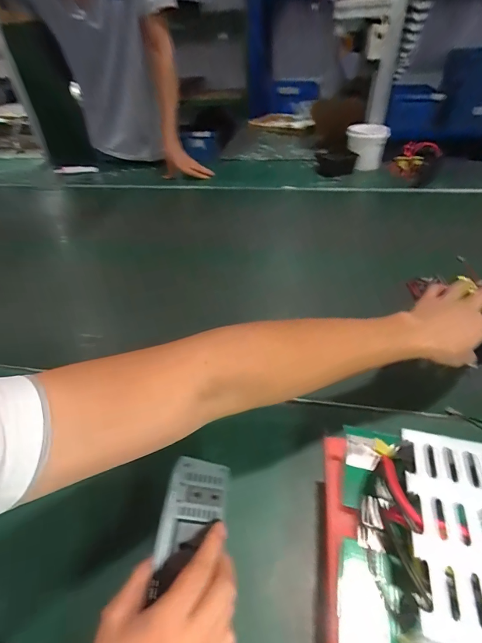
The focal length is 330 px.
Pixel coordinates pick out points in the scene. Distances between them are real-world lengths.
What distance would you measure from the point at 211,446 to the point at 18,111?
1.784m

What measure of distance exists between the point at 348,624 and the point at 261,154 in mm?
1431

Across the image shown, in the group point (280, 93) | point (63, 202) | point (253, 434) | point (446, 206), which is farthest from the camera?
point (280, 93)

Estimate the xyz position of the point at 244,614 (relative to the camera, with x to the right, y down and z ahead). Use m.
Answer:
(0.003, 0.280, 0.313)

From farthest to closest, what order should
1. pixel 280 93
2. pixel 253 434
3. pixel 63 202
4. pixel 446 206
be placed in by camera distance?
pixel 280 93 → pixel 63 202 → pixel 446 206 → pixel 253 434

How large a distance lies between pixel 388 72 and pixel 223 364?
1251 mm

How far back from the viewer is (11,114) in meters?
1.459

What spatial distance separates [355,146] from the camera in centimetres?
110.7

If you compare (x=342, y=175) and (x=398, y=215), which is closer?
(x=398, y=215)

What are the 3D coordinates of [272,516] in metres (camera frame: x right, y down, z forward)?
(0.033, 0.209, 0.350)

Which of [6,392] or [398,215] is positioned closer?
[6,392]

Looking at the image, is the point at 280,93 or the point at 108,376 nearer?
the point at 108,376

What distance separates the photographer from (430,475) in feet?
0.854

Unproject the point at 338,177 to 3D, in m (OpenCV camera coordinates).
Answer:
(0.331, -0.486, 1.106)

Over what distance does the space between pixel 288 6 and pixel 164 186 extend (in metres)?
1.364

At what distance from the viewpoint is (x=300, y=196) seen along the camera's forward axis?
0.966 metres

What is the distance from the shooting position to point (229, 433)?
40.2 cm

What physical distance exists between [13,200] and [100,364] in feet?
4.238

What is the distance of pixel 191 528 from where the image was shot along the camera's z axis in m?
0.297

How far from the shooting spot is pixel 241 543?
341mm

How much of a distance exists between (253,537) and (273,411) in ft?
0.467

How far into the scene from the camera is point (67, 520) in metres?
0.355

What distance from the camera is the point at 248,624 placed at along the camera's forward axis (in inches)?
12.13
